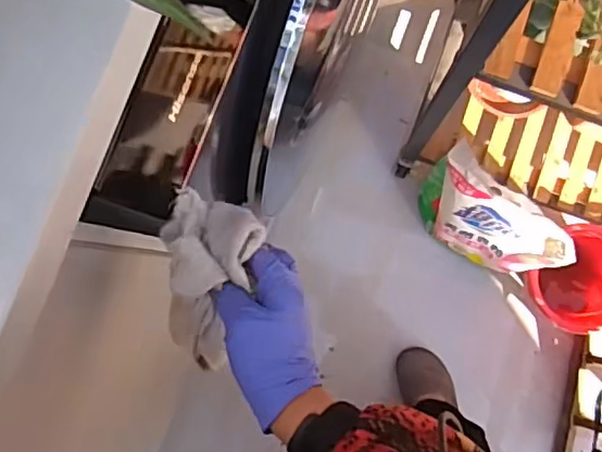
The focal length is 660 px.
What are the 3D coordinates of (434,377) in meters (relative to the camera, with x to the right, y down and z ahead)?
(0.250, 0.284, 1.212)

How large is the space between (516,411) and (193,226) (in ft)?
3.096

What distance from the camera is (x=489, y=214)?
1.026 metres

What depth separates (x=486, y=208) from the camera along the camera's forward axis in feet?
3.314

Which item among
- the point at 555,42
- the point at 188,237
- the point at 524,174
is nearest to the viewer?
the point at 188,237

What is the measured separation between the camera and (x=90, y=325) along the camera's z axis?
636mm

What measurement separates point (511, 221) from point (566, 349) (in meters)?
0.362

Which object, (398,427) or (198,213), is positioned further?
(198,213)

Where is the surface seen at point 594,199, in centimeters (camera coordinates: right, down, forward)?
(52.9, -4.8, 112.1)

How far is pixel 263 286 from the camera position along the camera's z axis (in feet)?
1.676

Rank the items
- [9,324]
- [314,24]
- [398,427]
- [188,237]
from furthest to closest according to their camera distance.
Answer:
1. [314,24]
2. [188,237]
3. [398,427]
4. [9,324]

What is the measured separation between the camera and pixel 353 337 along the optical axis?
55.91 inches

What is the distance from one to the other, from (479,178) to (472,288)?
39.8 centimetres

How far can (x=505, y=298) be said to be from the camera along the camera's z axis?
124.0 centimetres

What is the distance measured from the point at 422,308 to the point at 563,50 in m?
0.772

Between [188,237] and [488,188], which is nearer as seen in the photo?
[188,237]

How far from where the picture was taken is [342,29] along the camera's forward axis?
95.1cm

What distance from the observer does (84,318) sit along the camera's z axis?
61.8 cm

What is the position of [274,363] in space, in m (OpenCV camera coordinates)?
(-0.018, 0.099, 0.485)

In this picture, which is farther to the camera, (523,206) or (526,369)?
(526,369)

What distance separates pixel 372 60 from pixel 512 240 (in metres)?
0.485

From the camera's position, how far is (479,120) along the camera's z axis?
1.138 m

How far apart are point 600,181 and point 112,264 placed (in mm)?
869
